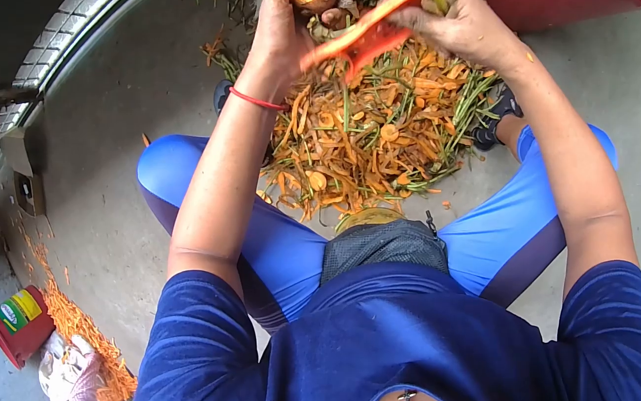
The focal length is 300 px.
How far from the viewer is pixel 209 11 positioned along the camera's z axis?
71.8 cm

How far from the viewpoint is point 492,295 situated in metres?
0.38

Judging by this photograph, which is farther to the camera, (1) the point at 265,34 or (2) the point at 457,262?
(2) the point at 457,262

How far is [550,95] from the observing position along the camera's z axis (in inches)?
8.12

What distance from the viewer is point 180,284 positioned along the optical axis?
9.64 inches

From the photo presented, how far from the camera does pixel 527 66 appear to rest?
204mm

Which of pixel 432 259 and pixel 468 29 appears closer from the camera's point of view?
pixel 468 29

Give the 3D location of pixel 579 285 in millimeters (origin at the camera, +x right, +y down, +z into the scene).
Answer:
(232, 82, 191)

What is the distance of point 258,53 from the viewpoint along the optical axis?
253 millimetres

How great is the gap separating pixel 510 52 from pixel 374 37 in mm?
126

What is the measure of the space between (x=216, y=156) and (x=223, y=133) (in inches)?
0.92

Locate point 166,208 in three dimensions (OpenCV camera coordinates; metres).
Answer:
(-0.184, 0.011, 0.328)

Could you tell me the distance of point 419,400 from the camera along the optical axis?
164mm

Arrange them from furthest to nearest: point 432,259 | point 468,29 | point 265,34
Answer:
point 432,259 > point 265,34 > point 468,29

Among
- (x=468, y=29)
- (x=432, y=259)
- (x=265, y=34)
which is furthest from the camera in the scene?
(x=432, y=259)

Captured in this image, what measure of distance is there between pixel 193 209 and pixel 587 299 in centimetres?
37.9

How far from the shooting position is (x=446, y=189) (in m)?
0.81

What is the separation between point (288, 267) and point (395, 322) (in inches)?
8.61

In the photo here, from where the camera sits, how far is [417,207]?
0.83m

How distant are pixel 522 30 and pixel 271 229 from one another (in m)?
0.81

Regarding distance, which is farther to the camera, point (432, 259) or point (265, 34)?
point (432, 259)

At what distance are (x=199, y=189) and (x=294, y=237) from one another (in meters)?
0.20

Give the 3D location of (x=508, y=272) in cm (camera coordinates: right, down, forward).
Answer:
(26.1, 10.5, 35.8)
